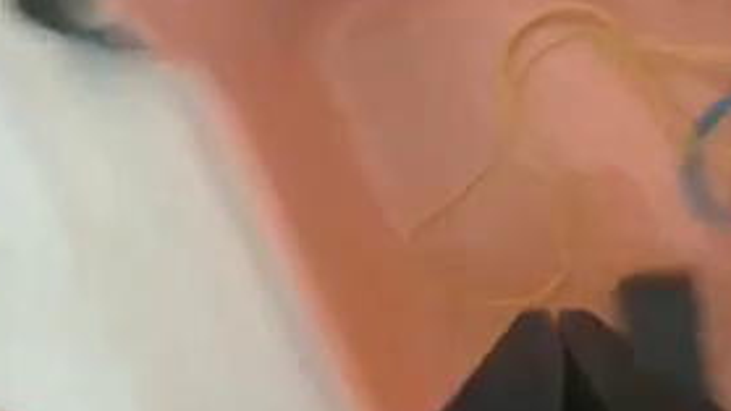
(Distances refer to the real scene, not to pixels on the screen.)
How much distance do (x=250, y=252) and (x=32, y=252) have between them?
0.069 m

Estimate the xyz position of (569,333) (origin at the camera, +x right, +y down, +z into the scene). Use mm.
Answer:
(23, 14, 93)

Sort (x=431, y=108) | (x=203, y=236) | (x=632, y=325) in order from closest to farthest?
(x=632, y=325) → (x=431, y=108) → (x=203, y=236)

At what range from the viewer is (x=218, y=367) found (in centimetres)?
25.4

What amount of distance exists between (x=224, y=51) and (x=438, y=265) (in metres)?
0.081

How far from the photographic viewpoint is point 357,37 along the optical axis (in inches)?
9.56

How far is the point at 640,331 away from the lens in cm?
21.4

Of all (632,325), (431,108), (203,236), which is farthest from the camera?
(203,236)

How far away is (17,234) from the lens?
0.889ft

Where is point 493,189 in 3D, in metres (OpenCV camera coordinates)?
(0.036, -0.004, 0.231)

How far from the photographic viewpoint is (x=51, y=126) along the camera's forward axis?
10.58 inches

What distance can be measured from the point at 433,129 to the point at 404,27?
30mm

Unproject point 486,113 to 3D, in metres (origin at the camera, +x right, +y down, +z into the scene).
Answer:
(0.034, -0.025, 0.232)

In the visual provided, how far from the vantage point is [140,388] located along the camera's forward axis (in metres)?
0.260

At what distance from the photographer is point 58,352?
267 millimetres

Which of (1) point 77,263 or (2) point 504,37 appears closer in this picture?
(2) point 504,37

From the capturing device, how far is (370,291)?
0.743ft

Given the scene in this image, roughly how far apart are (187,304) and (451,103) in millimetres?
98

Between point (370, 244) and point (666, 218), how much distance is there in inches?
3.15

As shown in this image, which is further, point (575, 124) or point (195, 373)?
point (195, 373)

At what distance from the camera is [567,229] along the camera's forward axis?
0.226 meters

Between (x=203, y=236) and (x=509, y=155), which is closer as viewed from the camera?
(x=509, y=155)

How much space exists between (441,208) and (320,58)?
5.4 cm
